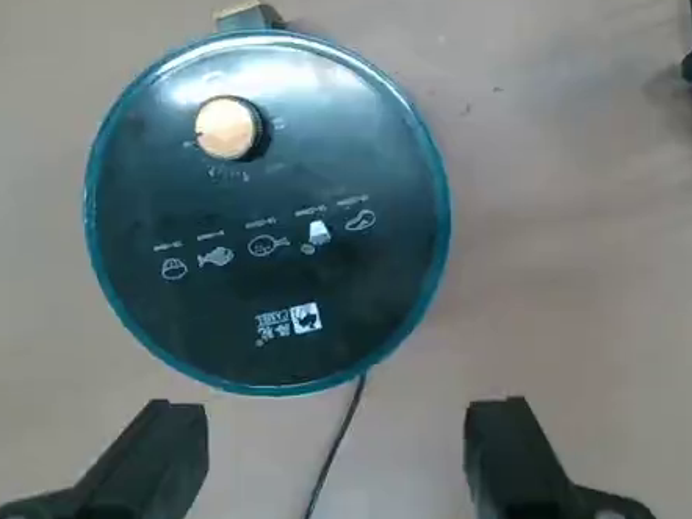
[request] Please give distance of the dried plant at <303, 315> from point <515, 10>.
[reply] I can't spot any dried plant.
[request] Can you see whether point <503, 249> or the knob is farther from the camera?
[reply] Farther: point <503, 249>
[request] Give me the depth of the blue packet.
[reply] I can't spot any blue packet.
